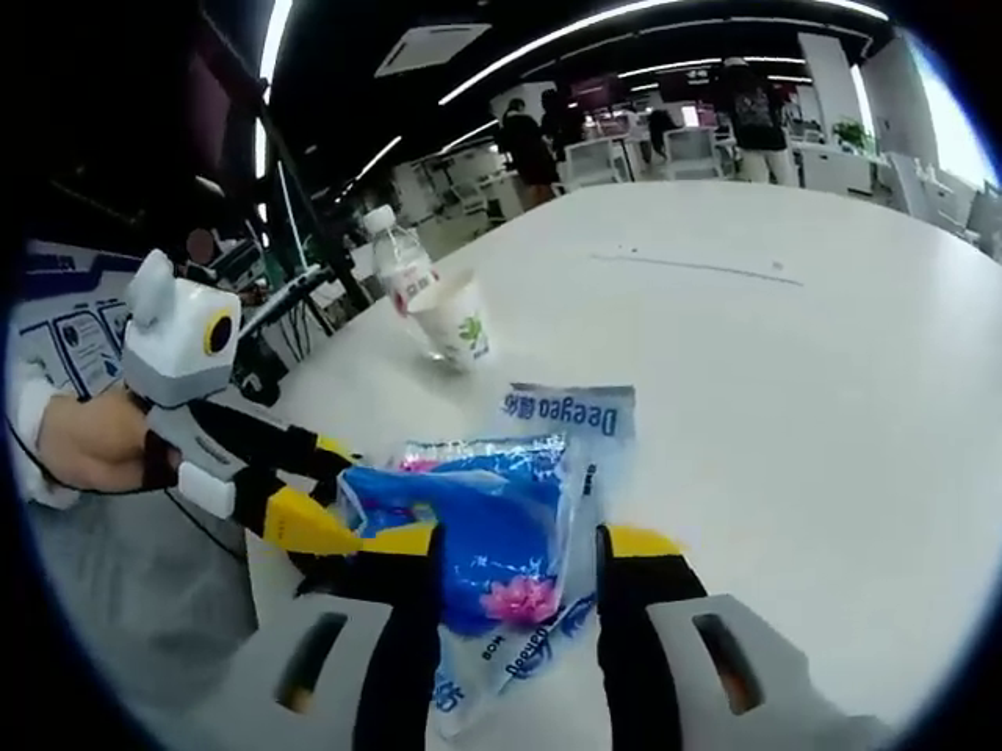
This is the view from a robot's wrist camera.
Operator: What would you say the width of the paper cup is?
A) 1.7 cm
B) 0.9 cm
C) 5.7 cm
D) 3.1 cm
Robot: C)
Operator: How far back from the lens is the paper cup?
A) 55.2 cm
B) 226.4 cm
C) 27.2 cm
D) 111.8 cm
Robot: C)
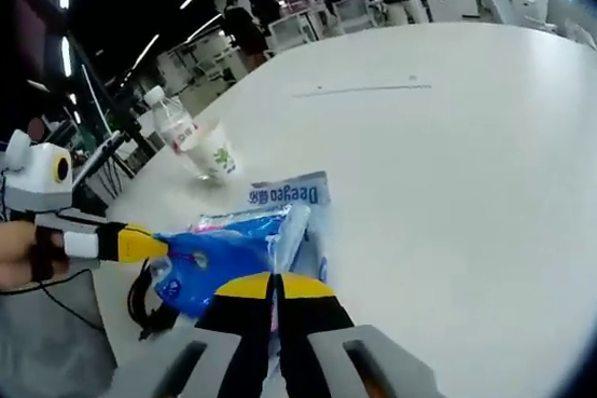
Operator: How far back from the lens is the paper cup?
A) 20.5 cm
B) 14.0 cm
C) 30.2 cm
Robot: C)
